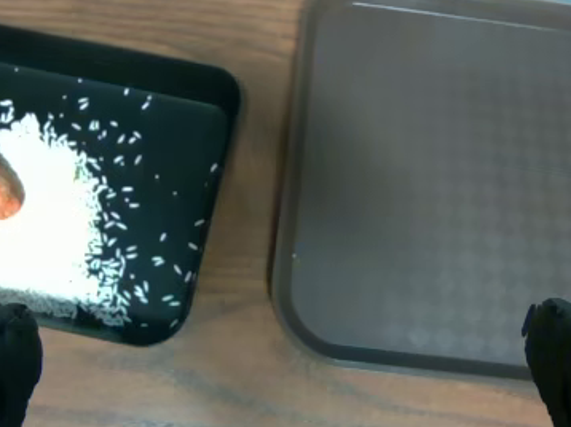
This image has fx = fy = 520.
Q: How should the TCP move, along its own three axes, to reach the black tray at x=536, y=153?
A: Right: 19.5 centimeters / down: 10.5 centimeters / forward: 28.1 centimeters
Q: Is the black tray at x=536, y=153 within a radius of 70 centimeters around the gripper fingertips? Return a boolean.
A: True
